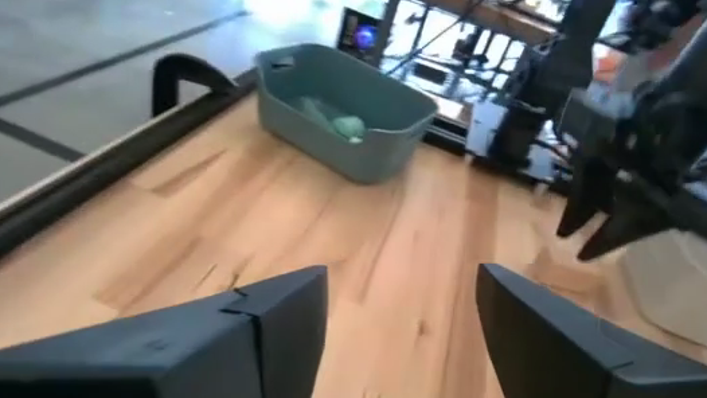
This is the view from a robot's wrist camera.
Q: Could you check if the bin at x=329, y=132 is closer to the camera than 30 cm? Reply YES or NO.
A: NO
Q: the depth at the surface at x=686, y=347, in centimeters? Use a full sentence.
A: The range from the camera to the surface at x=686, y=347 is 41.8 cm.
Q: Need depth of the surface at x=664, y=316 from the camera. Use centimeters. Use a full sentence.
A: Seen from the camera, the surface at x=664, y=316 lies at a depth of 42.1 cm.
Q: What's the distance from my viewpoint to the surface at x=151, y=140, in centimeters? Use a full sentence.
A: The depth at the surface at x=151, y=140 is 44.0 cm.
Q: Please tell me the depth of the surface at x=604, y=195 as seen from the camera. Use centimeters. Use a full sentence.
A: In this image, the depth of the surface at x=604, y=195 is roughly 37.9 cm.
